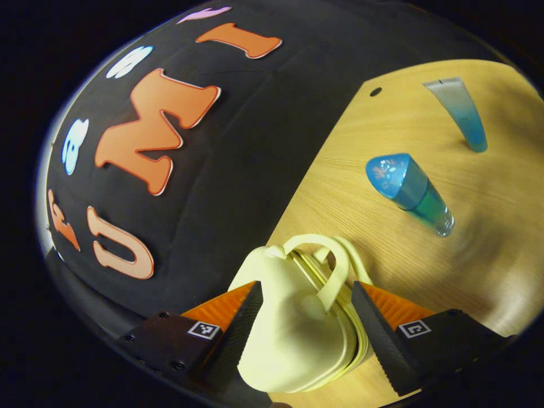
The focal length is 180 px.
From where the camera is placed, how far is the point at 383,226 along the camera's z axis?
27.3 centimetres

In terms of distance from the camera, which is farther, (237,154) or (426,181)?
(237,154)

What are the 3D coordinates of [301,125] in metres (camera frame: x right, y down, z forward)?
(0.087, -0.299, 0.550)

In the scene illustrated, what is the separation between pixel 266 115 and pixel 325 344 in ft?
1.984

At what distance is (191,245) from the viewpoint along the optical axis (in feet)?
2.037

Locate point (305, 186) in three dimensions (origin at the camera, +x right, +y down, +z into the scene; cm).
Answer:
(11.0, -6.7, 58.5)

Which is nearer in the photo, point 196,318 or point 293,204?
point 196,318

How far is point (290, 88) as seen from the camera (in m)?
0.490

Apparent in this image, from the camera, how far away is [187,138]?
44.2 centimetres

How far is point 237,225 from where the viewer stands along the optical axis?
63.4 centimetres

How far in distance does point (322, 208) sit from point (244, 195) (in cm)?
26.0

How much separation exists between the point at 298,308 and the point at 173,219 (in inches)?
21.62

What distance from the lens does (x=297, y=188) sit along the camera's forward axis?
2.049 ft

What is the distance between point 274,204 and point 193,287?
54.8 cm

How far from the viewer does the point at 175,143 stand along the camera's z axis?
17.36 inches

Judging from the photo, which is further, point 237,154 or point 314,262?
point 237,154

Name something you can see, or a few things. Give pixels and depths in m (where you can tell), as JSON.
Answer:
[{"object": "cream suitcase", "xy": [295, 323], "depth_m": 0.153}, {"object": "blue-capped bottle", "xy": [411, 192]}, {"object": "blue tube", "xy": [459, 113]}]

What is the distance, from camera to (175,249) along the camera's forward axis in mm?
608
